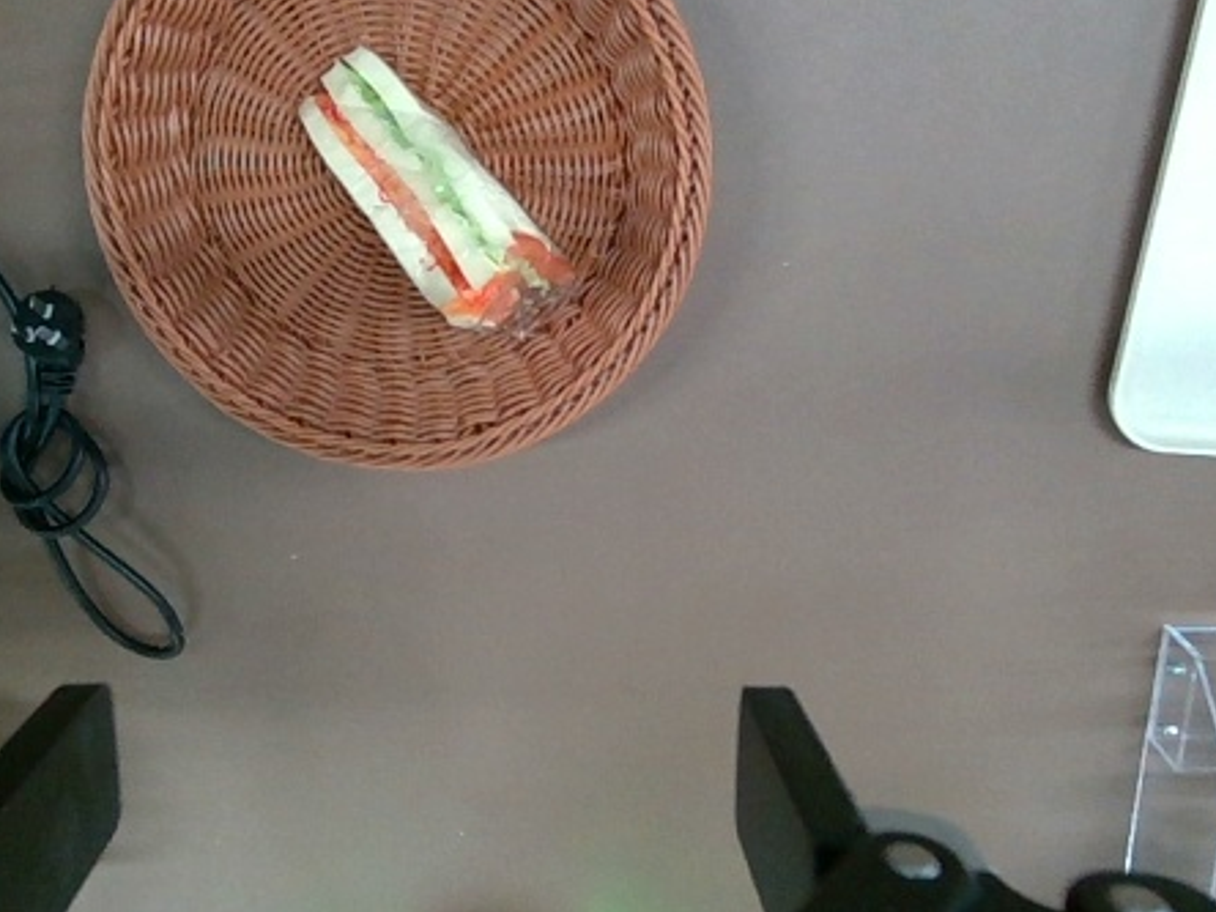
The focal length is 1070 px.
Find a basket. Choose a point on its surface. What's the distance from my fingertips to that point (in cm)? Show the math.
Where the fingertips would meet: at (435, 705), depth ≈ 16.3 cm
Basket: at (193, 283), depth ≈ 53.7 cm
Ahead = object depth − fingertip depth = 53.7 − 16.3 = 37.4 cm
Right of the fingertips ≈ -15.0 cm
Down from the fingertips ≈ -9.4 cm
Straight-line distance = √(ahead² + right² + down²) = √(37.4² + (-15.0)² + (-9.4)²) = 41.4 cm
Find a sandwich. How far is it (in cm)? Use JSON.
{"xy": [434, 195], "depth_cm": 45.3}
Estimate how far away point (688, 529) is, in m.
0.593
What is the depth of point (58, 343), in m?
0.550
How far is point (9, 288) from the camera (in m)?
0.568
